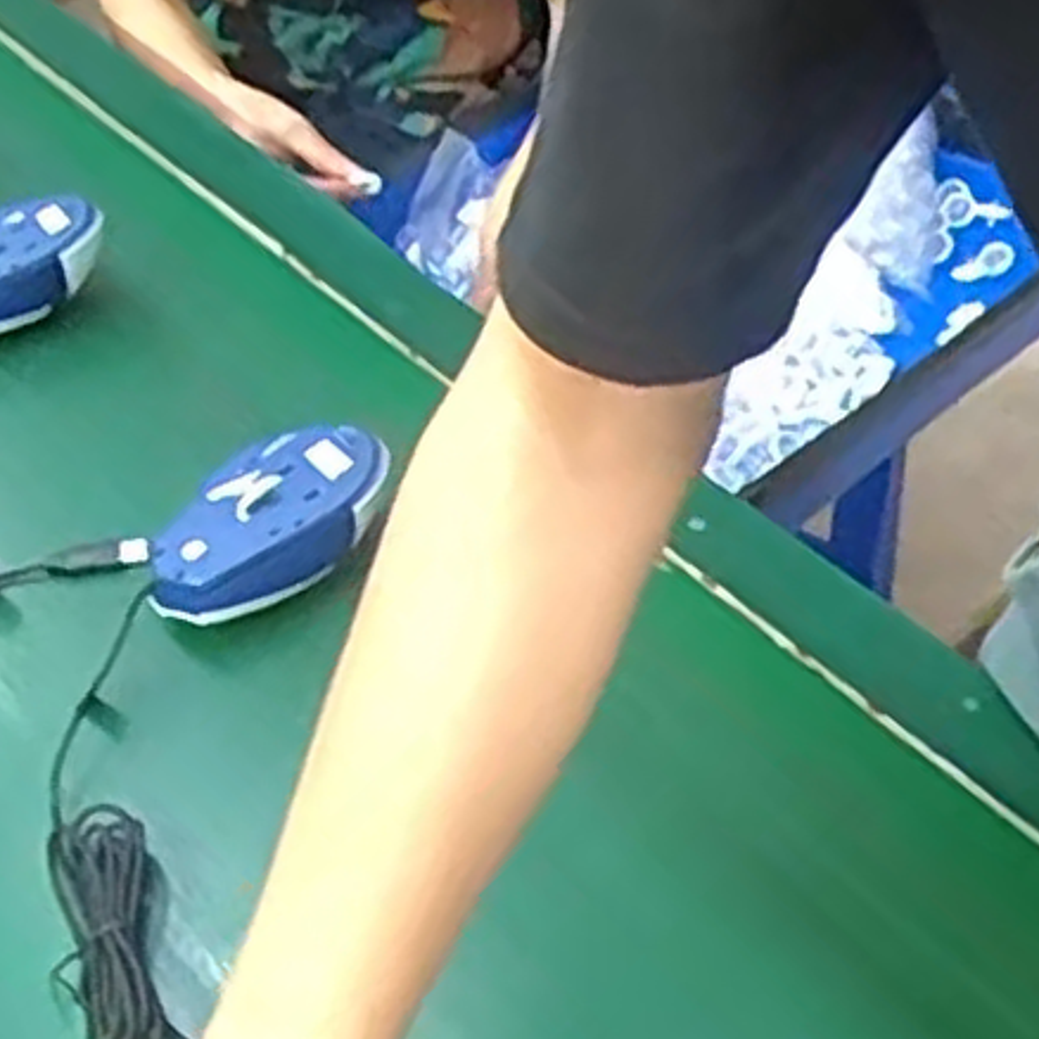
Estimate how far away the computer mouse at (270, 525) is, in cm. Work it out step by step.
Edge pixels: (173, 620), (365, 429)
Actual size ~ 12.2 cm
Size in pixels = sqrt((365 - 173)**2 + (620 - 429)**2) = 271 px
Focal length ~ 1440 px
Distance = focal length * actual size / size in pixels = 1440 * 12.2 / 271 = 64.8 cm
